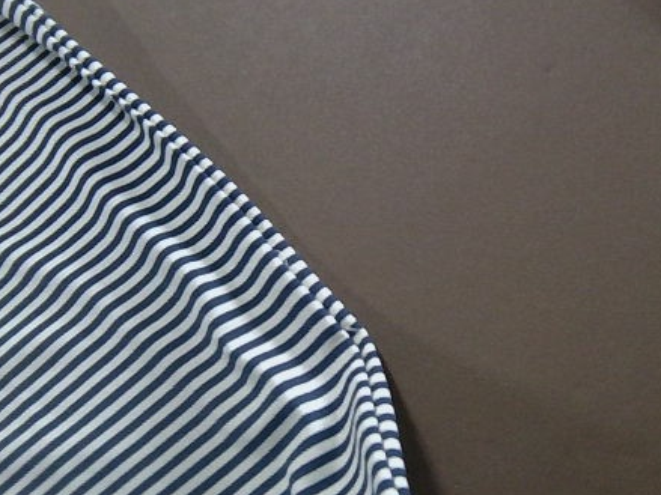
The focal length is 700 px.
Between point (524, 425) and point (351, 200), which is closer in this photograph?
point (524, 425)

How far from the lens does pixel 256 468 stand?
0.712 feet

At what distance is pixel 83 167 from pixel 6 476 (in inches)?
4.34

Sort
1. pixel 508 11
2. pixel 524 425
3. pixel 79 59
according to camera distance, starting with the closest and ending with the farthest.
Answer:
1. pixel 524 425
2. pixel 508 11
3. pixel 79 59

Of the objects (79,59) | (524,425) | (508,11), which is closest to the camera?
(524,425)

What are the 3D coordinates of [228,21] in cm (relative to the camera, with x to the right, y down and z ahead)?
(-3.7, -8.2, 25.6)

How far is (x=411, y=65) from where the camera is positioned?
0.763 feet

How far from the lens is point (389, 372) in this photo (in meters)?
0.218

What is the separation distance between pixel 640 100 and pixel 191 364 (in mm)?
164

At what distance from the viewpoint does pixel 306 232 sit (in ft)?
0.768

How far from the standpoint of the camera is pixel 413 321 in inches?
8.60

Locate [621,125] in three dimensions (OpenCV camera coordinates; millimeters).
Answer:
(89, -37, 209)

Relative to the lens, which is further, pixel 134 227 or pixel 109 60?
pixel 109 60

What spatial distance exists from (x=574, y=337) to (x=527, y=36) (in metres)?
0.097

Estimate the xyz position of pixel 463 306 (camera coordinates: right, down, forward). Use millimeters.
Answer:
(41, 18, 215)

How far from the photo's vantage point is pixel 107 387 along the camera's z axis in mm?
238

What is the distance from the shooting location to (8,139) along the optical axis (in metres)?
0.270

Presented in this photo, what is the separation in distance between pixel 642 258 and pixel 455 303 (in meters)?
0.057

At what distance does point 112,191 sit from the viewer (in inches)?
9.92

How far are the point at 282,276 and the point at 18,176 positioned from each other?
11.6 centimetres

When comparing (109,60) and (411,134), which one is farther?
(109,60)

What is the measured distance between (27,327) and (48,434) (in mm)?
38

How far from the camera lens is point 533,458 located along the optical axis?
201 millimetres
